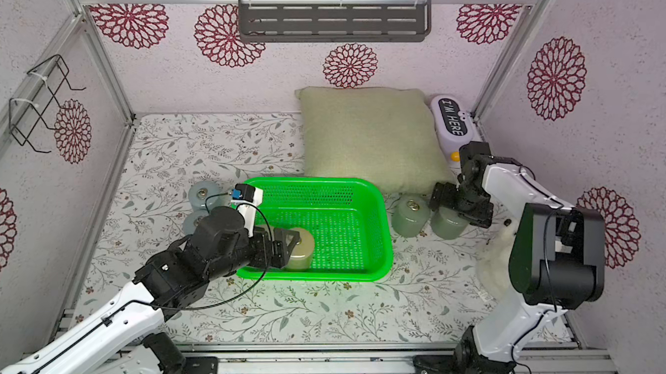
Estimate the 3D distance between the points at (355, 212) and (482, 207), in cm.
30.5
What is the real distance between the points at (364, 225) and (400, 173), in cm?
16.6
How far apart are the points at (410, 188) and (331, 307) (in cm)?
36.5
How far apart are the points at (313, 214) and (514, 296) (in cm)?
52.4
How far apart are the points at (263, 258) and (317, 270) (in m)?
0.312
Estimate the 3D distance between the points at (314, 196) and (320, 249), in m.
0.137
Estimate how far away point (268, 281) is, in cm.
88.6
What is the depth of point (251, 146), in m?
1.158
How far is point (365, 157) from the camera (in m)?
0.975
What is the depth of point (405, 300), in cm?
85.9
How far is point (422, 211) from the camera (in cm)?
91.6
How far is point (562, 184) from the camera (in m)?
0.915
